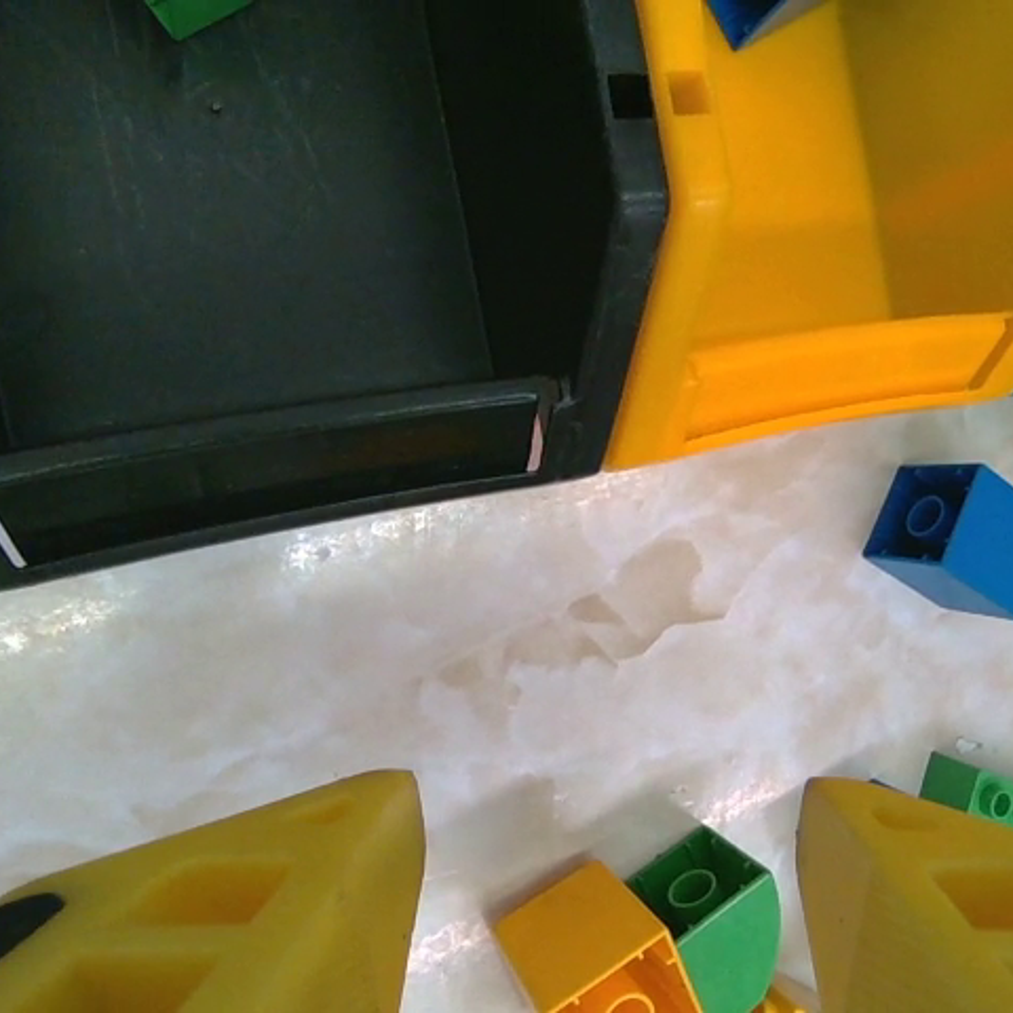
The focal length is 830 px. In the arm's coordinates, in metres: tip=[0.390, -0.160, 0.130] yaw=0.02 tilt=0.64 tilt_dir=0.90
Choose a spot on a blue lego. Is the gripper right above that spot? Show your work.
Blue lego: pixel (959, 532)
Spot straight below the gripper: (403, 666)
Gap right in the picture ~ 0.142 m
Gap up in the picture ~ 0.032 m
Picture right, in the arm's axes = (cos(yaw), sin(yaw)) = (cos(0.02), sin(0.02)) = (1.000, 0.020)
Picture up, in the arm's axes = (-sin(yaw), cos(yaw)) = (-0.020, 1.000)
Move = gap right * picture right + gap up * picture up = 0.142 * (1.000, 0.020) + 0.032 * (-0.020, 1.000) = (0.141, 0.035) m
New position = tip + move = (0.390, -0.160) + (0.141, 0.035) = (0.531, -0.125) m
Length of the move = sqrt(0.141**2 + 0.035**2) = 0.145 m
Lined up (within 0.02 m)? 0.145 >= 0.02, so no
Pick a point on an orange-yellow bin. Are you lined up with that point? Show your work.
Orange-yellow bin: pixel (910, 180)
Spot straight below the gripper: (403, 666)
Gap right in the picture ~ 0.130 m
Gap up in the picture ~ 0.129 m
Picture right, in the arm's axes = (cos(yaw), sin(yaw)) = (cos(0.02), sin(0.02)) = (1.000, 0.020)
Picture up, in the arm's axes = (-sin(yaw), cos(yaw)) = (-0.020, 1.000)
Move = gap right * picture right + gap up * picture up = 0.130 * (1.000, 0.020) + 0.129 * (-0.020, 1.000) = (0.127, 0.132) m
New position = tip + move = (0.390, -0.160) + (0.127, 0.132) = (0.517, -0.028) m
Length of the move = sqrt(0.127**2 + 0.132**2) = 0.183 m
Lined up (within 0.02 m)? 0.183 >= 0.02, so no
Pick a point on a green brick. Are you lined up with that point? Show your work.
Green brick: pixel (952, 781)
Spot straight below the gripper: (403, 666)
Gap right in the picture ~ 0.165 m
Gap up in the picture ~ -0.044 m
Picture right, in the arm's axes = (cos(yaw), sin(yaw)) = (cos(0.02), sin(0.02)) = (1.000, 0.020)
Picture up, in the arm's axes = (-sin(yaw), cos(yaw)) = (-0.020, 1.000)
Move = gap right * picture right + gap up * picture up = 0.165 * (1.000, 0.020) + (-0.044) * (-0.020, 1.000) = (0.166, -0.041) m
New position = tip + move = (0.390, -0.160) + (0.166, -0.041) = (0.556, -0.201) m
Length of the move = sqrt(0.166**2 + (-0.041)**2) = 0.171 m
Lined up (within 0.02 m)? 0.171 >= 0.02, so no
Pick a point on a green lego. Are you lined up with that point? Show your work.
Green lego: pixel (705, 887)
Spot straight below the gripper: (403, 666)
Gap right in the picture ~ 0.074 m
Gap up in the picture ~ -0.058 m
Picture right, in the arm's axes = (cos(yaw), sin(yaw)) = (cos(0.02), sin(0.02)) = (1.000, 0.020)
Picture up, in the arm's axes = (-sin(yaw), cos(yaw)) = (-0.020, 1.000)
Move = gap right * picture right + gap up * picture up = 0.074 * (1.000, 0.020) + (-0.058) * (-0.020, 1.000) = (0.075, -0.057) m
New position = tip + move = (0.390, -0.160) + (0.075, -0.057) = (0.465, -0.217) m
Length of the move = sqrt(0.075**2 + (-0.057)**2) = 0.094 m
Lined up (within 0.02 m)? 0.094 >= 0.02, so no
